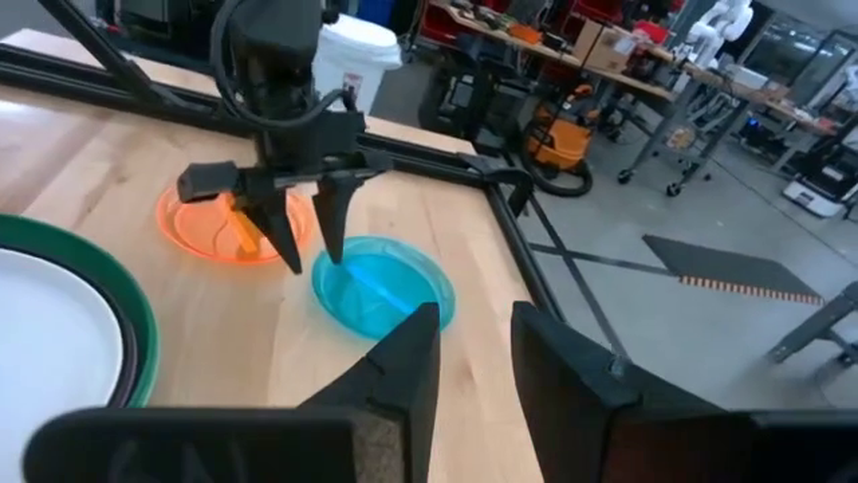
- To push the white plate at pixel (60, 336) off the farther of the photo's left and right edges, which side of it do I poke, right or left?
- Left.
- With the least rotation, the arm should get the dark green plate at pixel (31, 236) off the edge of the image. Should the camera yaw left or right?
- Right.
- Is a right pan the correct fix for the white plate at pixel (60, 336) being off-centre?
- No.
